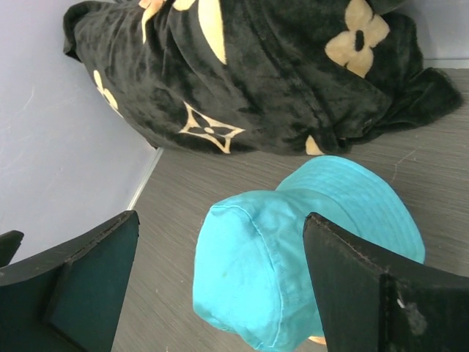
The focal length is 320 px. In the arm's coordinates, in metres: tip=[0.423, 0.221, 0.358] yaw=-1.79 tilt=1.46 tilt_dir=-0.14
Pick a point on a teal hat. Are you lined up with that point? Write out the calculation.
Teal hat: pixel (253, 298)
Spot straight below the gripper: (385, 315)
Error right in the image ~ -0.051 m
Error up in the image ~ -0.010 m (measured in the arm's xy plane; from this camera angle, the point appears above the landing spot)
Image right, in the arm's axes = (cos(yaw), sin(yaw)) = (cos(-1.79), sin(-1.79)) = (-0.217, -0.976)
Image up, in the arm's axes = (-sin(yaw), cos(yaw)) = (0.976, -0.217)
Move = error right * image right + error up * image up = -0.051 * (-0.217, -0.976) + (-0.010) * (0.976, -0.217) = (0.001, 0.052) m
New position = tip + move = (0.423, 0.221) + (0.001, 0.052) = (0.424, 0.273) m
Distance to move = sqrt(0.001**2 + 0.052**2) = 0.052 m
Lined up (within 0.02 m)? 0.052 >= 0.02, so no
